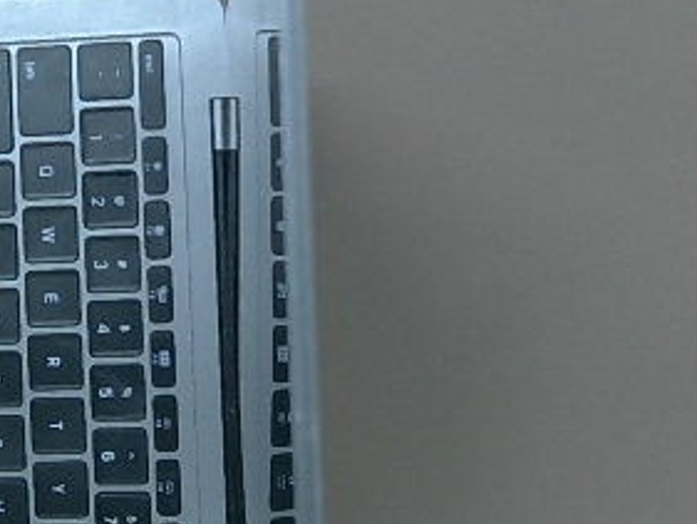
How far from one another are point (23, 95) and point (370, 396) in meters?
0.154

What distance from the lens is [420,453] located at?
40.0 centimetres

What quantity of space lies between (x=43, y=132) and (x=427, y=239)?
0.449 ft

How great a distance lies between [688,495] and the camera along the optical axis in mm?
417

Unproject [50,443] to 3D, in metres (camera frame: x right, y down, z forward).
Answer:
(-0.091, 0.055, 0.344)

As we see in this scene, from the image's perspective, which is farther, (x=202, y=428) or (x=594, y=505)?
(x=594, y=505)

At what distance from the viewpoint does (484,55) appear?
15.92 inches

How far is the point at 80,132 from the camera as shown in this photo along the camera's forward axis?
1.115ft

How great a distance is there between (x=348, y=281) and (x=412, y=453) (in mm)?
63

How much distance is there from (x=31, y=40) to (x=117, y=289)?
0.262 feet

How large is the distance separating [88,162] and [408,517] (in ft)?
0.539

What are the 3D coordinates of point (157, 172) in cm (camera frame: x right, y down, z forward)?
(-5.7, -2.7, 33.8)

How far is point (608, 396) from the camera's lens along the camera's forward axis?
0.412 m

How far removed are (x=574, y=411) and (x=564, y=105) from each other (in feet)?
0.348

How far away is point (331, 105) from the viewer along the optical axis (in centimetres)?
39.6

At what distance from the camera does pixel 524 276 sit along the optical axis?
0.406 m

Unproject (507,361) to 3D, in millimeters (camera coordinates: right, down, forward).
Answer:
(54, 34, 405)

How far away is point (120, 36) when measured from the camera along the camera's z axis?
33.8 centimetres

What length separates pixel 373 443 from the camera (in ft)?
1.305
